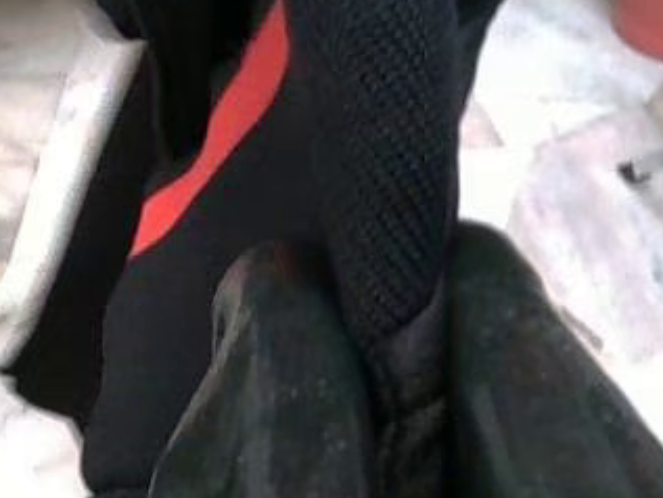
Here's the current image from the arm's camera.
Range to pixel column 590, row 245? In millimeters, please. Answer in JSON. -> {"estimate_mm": 950}
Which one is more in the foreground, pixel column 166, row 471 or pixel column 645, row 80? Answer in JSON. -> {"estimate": "pixel column 166, row 471"}
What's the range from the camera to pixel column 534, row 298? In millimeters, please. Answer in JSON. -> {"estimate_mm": 72}
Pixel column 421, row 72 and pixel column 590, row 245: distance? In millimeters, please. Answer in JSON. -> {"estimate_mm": 922}
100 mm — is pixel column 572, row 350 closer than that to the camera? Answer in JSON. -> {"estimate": true}
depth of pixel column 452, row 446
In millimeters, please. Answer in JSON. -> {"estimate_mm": 65}
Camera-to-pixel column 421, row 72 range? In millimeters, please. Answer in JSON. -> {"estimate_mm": 69}
